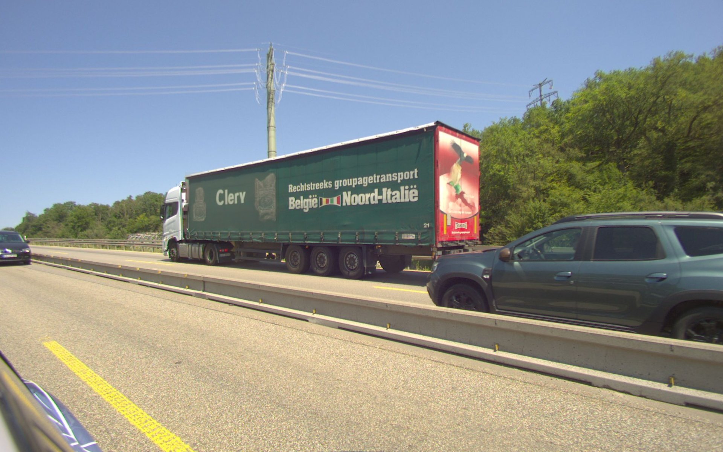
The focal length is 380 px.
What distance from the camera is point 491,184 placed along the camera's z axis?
9.24m

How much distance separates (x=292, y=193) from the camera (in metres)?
12.8

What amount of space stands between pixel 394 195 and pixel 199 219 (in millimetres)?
10920

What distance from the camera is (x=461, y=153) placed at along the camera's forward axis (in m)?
8.83

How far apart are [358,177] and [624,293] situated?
24.9ft

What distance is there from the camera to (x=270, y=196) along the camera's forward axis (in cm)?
1368

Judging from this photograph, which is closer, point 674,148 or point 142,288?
point 142,288

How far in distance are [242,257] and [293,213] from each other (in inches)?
167

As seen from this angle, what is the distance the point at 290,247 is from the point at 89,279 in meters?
6.80

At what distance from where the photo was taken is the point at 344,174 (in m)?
11.3

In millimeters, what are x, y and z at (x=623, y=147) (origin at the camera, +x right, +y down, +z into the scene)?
(37524, -10482, 52773)

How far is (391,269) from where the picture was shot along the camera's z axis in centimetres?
1020

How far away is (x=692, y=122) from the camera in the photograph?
41531 millimetres

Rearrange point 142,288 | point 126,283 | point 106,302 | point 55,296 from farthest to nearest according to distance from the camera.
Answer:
1. point 126,283
2. point 142,288
3. point 55,296
4. point 106,302

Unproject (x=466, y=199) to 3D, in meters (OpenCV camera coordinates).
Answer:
(2.57, -0.57, 8.70)

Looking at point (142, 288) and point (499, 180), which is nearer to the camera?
point (499, 180)

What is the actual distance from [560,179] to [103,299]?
54.3m

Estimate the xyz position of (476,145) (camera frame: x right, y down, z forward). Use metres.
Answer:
(2.76, -1.78, 8.62)

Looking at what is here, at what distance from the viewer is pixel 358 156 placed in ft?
36.0

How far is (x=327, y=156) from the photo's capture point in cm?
1184

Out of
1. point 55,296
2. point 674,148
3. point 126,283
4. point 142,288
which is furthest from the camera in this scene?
point 674,148

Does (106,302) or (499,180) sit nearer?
(106,302)

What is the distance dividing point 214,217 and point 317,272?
21.8 feet
